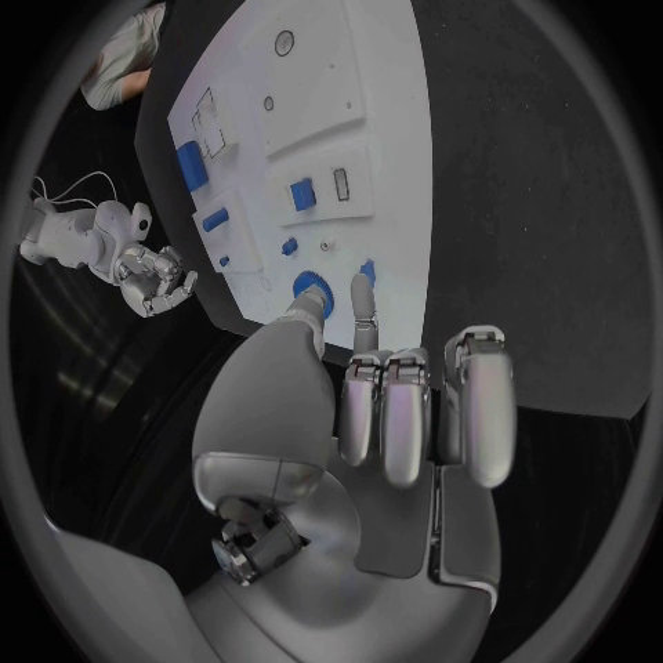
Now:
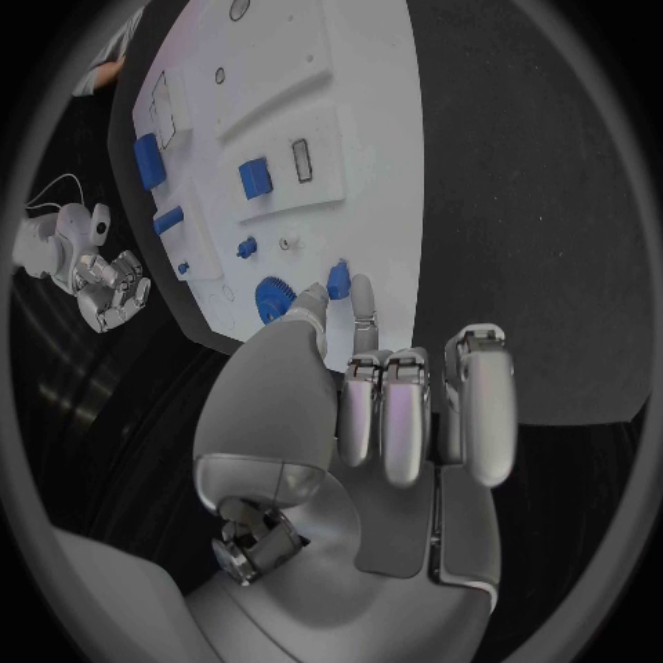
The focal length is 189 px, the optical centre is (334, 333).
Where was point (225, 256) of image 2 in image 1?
[266, 252]
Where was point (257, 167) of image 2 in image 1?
[305, 186]
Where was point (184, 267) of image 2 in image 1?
[225, 260]
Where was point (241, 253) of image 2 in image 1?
[285, 251]
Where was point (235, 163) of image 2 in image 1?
[284, 180]
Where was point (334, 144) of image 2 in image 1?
[367, 175]
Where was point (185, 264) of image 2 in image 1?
[226, 258]
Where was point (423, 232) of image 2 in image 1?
[431, 242]
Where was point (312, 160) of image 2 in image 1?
[349, 185]
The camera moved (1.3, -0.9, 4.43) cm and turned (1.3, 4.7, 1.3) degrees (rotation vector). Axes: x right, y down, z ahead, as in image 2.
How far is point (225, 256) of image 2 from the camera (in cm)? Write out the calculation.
In image 1: (266, 252)
Lens distortion: too large to triangulate
Depth by eye: about 20.1 cm
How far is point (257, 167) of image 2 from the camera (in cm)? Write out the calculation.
In image 1: (305, 186)
Lens distortion: too large to triangulate
Depth by eye: about 10.9 cm
